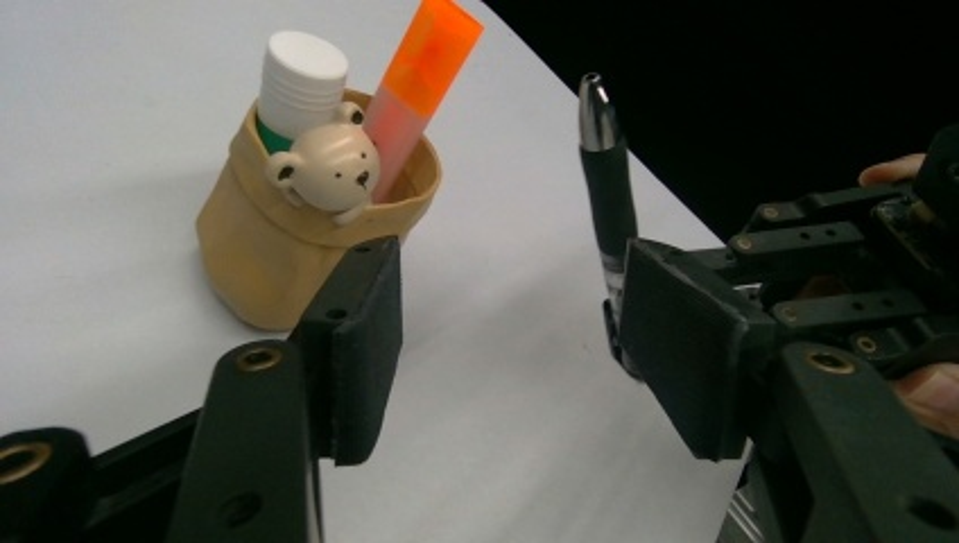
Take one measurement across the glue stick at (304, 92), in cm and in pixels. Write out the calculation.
Physical span ≈ 2.5 cm
Endpoints: (262, 88), (343, 97)
Apparent span = √((343 - 262)² + (97 - 88)²) = 81 px
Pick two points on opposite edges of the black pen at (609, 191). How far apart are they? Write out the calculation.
Physical span ≈ 1.0 cm
Endpoints: (589, 196), (629, 188)
Apparent span = √((629 - 589)² + (196 - 188)²) = 41 px
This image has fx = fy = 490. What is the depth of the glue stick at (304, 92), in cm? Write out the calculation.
Distance from the camera = focal length × physical span / apparent span = 490 × 2.5 / 81 = 15.1 cm
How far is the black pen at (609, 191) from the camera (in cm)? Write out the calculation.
Distance from the camera = focal length × physical span / apparent span = 490 × 1.0 / 41 = 12.0 cm
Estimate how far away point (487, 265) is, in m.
0.303
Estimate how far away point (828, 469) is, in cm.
5.6
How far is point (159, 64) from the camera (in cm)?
26.7
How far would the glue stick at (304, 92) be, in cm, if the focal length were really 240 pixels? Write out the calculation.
Distance from the camera = focal length × physical span / apparent span = 240 × 2.5 / 81 = 7.4 cm
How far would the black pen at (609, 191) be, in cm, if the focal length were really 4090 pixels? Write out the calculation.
Distance from the camera = focal length × physical span / apparent span = 4090 × 1.0 / 41 = 99.8 cm
